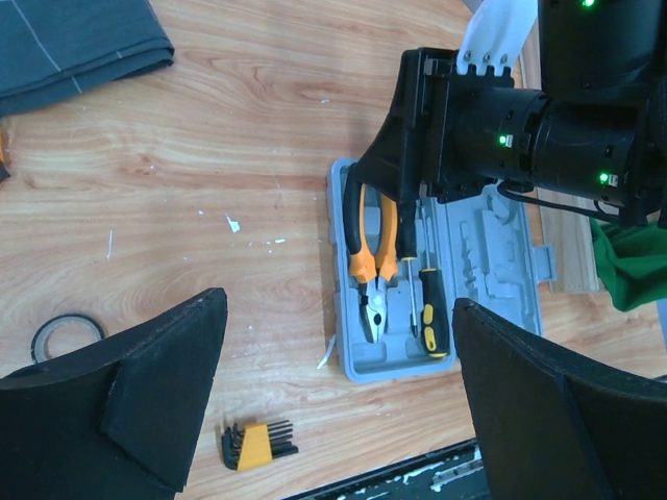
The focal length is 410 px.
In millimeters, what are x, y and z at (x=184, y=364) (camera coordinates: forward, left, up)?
(112, 43, -30)

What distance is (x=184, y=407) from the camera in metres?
0.112

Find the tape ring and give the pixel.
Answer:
[66,335]

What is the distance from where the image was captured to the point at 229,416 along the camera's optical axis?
12.46 inches

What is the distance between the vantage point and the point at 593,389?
68 millimetres

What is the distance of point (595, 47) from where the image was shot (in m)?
0.171

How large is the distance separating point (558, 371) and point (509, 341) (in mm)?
19

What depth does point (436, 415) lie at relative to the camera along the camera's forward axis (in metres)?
0.401

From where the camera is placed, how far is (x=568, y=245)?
1.588 ft

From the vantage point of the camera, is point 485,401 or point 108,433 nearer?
point 108,433

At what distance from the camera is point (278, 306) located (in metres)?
0.349

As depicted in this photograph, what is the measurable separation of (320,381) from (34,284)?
8.90 inches

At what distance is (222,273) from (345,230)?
0.111 meters

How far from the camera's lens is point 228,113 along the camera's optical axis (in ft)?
1.171

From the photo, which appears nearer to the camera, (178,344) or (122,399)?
(122,399)

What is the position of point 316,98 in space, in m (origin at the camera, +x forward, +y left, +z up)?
(0.399, 0.023, 0.153)

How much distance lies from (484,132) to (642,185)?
87 mm

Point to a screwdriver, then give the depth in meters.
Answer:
(429,318), 0.386 meters

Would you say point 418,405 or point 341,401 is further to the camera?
point 418,405
